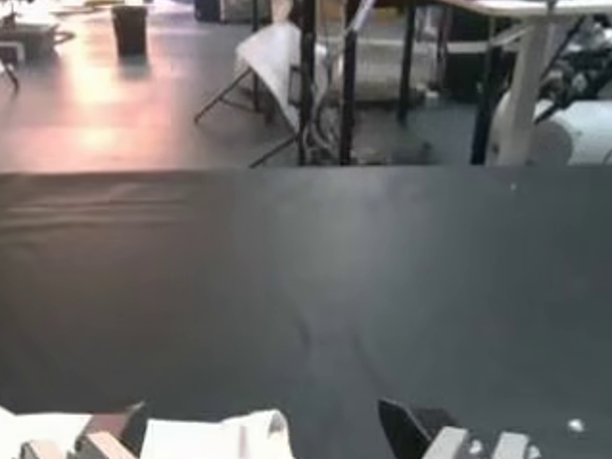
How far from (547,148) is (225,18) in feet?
14.529

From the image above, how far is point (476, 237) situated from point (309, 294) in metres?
0.140

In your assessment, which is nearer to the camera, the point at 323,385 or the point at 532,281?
the point at 323,385

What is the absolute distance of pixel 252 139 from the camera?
316.1cm

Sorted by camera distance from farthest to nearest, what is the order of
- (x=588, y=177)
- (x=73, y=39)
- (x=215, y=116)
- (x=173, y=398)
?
(x=73, y=39), (x=215, y=116), (x=588, y=177), (x=173, y=398)

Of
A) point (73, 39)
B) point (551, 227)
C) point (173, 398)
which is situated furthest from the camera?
point (73, 39)

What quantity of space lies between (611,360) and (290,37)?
326.1cm

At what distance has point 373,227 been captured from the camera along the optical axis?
471mm

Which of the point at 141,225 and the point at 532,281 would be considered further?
the point at 141,225

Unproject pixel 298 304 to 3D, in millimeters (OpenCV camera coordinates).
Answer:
(-6, 45, 378)

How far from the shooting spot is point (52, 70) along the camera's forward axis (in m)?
4.569

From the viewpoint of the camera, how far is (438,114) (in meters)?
3.532

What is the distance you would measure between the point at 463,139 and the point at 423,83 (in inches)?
33.95

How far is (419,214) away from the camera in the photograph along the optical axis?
0.493 metres

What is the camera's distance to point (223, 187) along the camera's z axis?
0.530m

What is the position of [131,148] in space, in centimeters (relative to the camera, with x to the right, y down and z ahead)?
(-85.7, -39.2, 304.1)

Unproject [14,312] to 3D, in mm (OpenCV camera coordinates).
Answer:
(-176, 49, 361)

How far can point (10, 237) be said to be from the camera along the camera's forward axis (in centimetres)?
44.3

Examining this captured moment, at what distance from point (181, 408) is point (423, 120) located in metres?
3.264

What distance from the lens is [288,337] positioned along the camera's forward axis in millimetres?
350

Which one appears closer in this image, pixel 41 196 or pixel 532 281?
pixel 532 281

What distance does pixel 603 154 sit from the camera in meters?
2.587

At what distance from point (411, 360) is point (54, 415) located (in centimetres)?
18.2
